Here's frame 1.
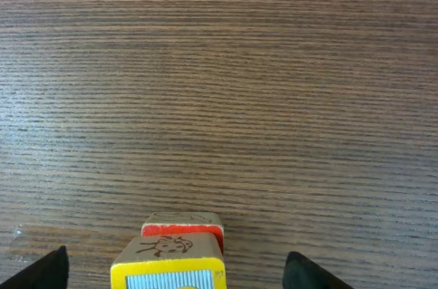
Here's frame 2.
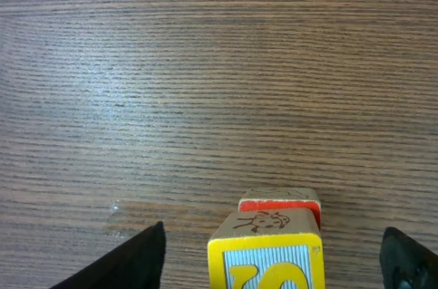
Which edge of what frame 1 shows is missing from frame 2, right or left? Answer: right
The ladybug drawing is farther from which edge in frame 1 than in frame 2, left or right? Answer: right
